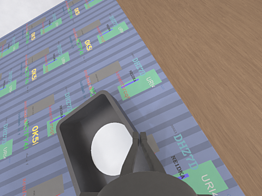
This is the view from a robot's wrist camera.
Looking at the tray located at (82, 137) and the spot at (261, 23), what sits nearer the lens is the tray located at (82, 137).
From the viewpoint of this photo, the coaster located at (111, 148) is 20 centimetres away.
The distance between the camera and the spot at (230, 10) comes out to 133 centimetres.
